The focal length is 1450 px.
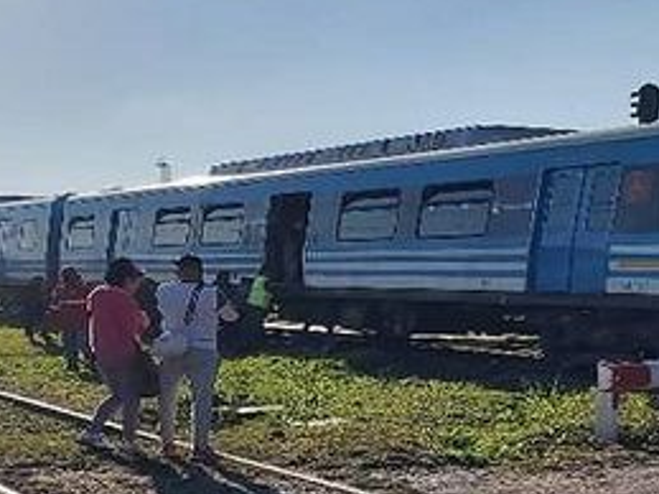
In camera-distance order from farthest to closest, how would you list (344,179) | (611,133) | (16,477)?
(344,179) > (611,133) > (16,477)

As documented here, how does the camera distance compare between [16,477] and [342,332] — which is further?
[342,332]

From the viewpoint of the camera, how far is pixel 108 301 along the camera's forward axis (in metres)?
11.8

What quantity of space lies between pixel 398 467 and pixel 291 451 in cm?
113

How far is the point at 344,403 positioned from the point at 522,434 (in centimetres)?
328

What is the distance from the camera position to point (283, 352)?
2409 cm

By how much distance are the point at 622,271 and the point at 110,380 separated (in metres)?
7.92

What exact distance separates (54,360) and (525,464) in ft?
41.6

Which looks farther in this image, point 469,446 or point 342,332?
point 342,332

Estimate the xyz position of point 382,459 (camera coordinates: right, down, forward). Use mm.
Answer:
(411, 1648, 11366)

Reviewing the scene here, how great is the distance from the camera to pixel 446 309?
2179 cm

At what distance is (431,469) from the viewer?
36.1ft

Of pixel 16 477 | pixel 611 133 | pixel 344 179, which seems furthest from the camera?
pixel 344 179

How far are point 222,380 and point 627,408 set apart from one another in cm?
623

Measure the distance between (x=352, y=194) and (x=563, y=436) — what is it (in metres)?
11.6

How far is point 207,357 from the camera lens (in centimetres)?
1137

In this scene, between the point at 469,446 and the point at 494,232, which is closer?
the point at 469,446

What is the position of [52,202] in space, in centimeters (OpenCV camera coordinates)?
(-715, -114, 3701)

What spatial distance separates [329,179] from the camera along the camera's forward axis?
79.1 ft

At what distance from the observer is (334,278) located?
23735 millimetres

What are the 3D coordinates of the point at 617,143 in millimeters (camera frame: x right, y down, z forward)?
(3511, -1265, 17888)

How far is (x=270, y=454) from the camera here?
38.6ft

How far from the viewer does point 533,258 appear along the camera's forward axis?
19124 millimetres
